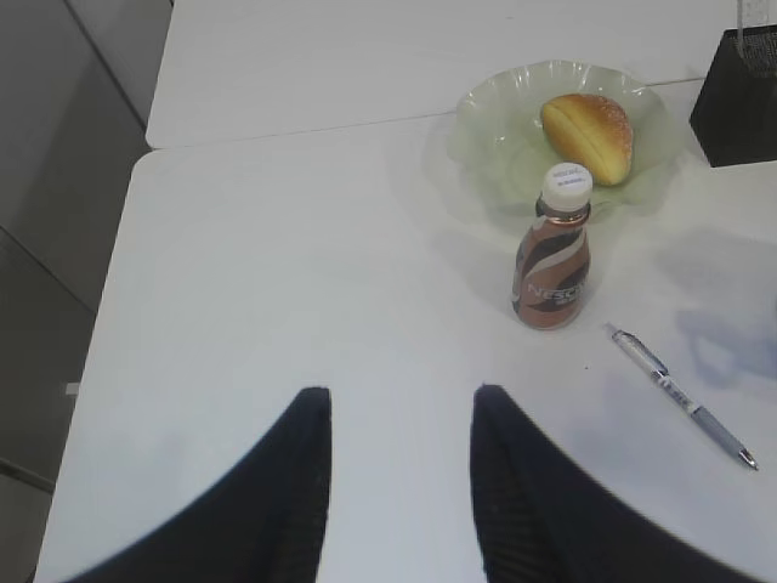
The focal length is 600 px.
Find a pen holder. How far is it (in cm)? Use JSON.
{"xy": [741, 97], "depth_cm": 53.7}
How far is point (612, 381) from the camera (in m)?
0.484
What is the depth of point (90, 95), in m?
1.269
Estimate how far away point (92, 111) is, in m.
1.283
